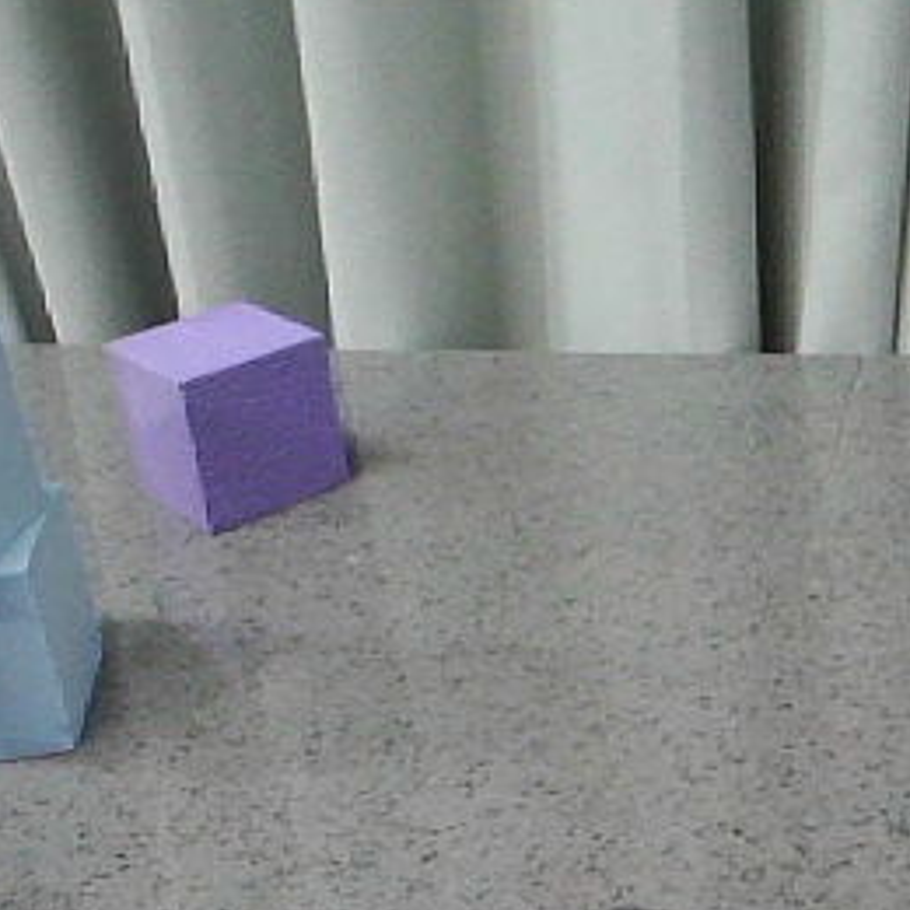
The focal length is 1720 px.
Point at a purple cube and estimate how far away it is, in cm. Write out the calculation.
Pixel: (222, 386)
Edges: (209, 313), (257, 514)
Apparent size = √((257 − 209)² + (514 − 313)²) = 207 px
Physical size ≈ 7.8 cm
Distance = focal length × physical size / apparent size = 1720 × 7.8 / 207 = 64.8 cm
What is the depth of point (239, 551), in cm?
60.7
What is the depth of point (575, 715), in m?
0.497
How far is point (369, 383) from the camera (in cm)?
74.1
